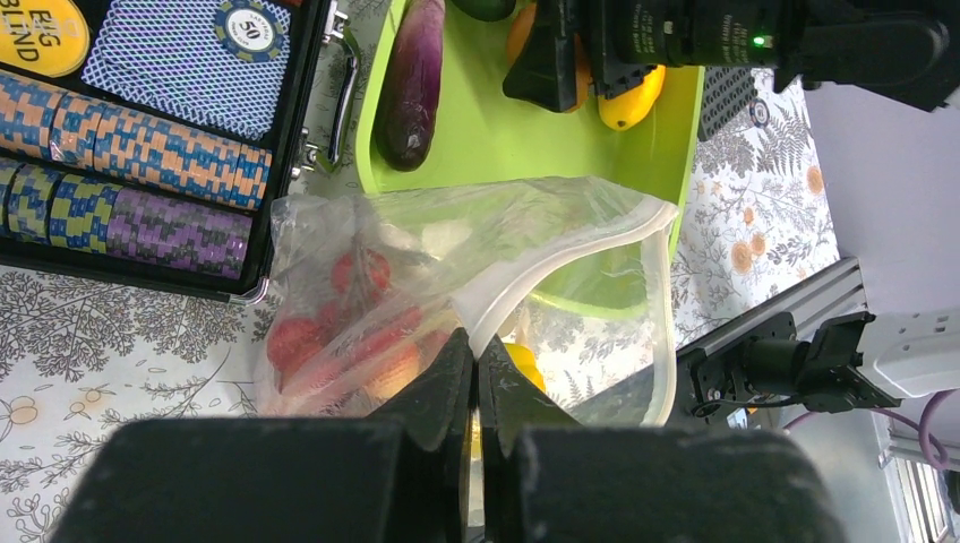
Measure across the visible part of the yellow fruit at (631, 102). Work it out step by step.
Physical span ≈ 6.1 cm
Edge pixels: (601, 119), (661, 87)
Apparent span = √((661 − 601)² + (119 − 87)²) = 68 px
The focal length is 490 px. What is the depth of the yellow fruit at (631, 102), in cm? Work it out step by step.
Distance = focal length × physical span / apparent span = 490 × 6.1 / 68 = 44.0 cm
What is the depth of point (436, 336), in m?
0.16
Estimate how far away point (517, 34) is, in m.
0.40
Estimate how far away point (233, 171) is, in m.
0.28
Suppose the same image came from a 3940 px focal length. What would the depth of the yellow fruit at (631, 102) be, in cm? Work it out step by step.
Distance = focal length × physical span / apparent span = 3940 × 6.1 / 68 = 353.4 cm
